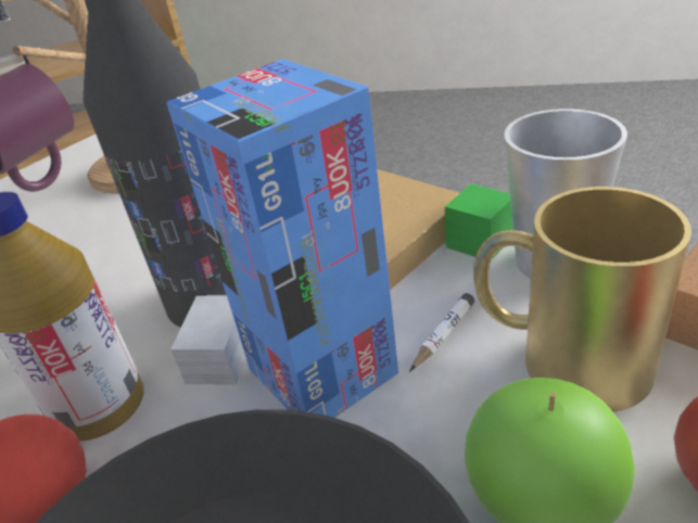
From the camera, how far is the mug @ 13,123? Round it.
51 cm.

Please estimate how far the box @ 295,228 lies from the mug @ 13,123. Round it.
34 cm.

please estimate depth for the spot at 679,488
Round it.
33 cm.

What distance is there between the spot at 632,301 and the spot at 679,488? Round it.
10 cm.

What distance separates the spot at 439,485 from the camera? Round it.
30 cm.

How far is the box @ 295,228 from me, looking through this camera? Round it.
31 cm.

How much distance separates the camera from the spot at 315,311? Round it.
34 cm.

